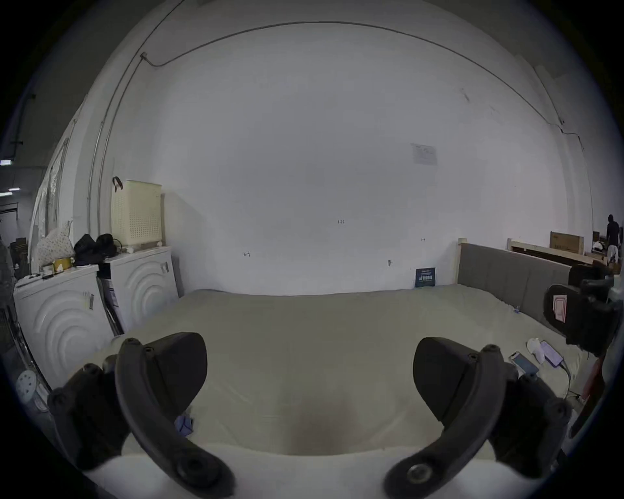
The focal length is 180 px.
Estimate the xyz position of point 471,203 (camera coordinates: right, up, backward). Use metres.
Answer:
(1.311, 0.385, -1.123)

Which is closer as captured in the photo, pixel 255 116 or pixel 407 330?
pixel 407 330

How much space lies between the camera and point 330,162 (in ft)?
3.670

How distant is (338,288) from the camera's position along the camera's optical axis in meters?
1.223

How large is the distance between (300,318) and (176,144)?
1.638m

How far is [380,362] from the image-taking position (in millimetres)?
507

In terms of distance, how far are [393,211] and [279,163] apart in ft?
2.707

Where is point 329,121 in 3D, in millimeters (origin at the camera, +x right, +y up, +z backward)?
(119, 894, -1073)

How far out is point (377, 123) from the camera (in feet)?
3.500

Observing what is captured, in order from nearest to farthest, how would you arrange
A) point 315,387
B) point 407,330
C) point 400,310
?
point 315,387 → point 407,330 → point 400,310

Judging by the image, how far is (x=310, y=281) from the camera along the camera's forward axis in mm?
1220

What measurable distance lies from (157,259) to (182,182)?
24.69 inches

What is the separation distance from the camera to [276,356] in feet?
1.842

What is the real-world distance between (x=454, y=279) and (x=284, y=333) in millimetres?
1326

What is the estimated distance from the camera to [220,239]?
1.202 m

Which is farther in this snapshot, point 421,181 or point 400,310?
point 421,181

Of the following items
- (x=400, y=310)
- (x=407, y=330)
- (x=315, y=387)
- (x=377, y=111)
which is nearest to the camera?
(x=315, y=387)

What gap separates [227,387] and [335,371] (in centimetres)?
32.7

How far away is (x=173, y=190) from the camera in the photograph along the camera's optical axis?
1.154 meters

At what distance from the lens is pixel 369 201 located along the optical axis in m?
1.150

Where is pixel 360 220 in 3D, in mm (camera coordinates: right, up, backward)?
(314, 193, -1168)

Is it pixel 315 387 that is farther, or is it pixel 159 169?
pixel 159 169

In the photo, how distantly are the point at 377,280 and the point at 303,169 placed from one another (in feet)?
2.943
